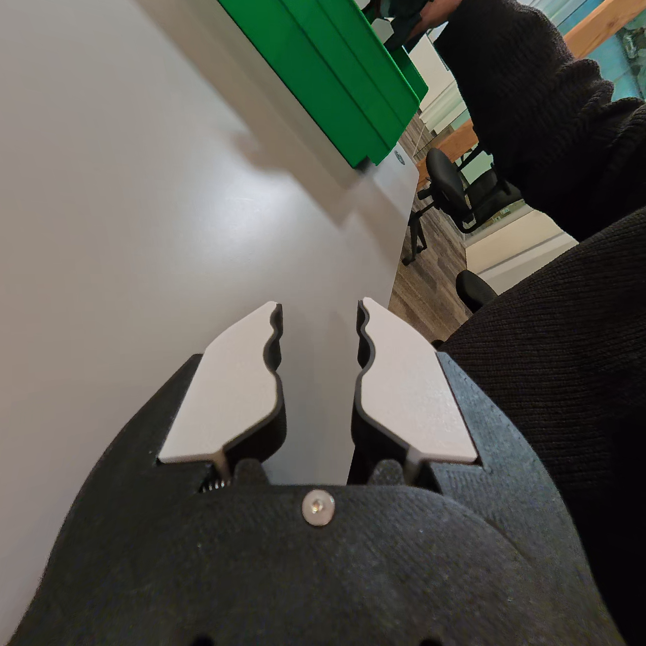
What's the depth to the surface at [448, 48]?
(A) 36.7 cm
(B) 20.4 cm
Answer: A
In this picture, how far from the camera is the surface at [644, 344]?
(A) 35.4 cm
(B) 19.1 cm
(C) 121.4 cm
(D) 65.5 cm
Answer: B
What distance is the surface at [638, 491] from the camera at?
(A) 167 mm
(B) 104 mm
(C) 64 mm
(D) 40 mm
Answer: A
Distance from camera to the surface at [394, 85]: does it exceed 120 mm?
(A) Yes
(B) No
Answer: A
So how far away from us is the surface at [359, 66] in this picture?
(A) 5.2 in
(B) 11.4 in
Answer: B
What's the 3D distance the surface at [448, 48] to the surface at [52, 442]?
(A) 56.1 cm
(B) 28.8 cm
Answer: A
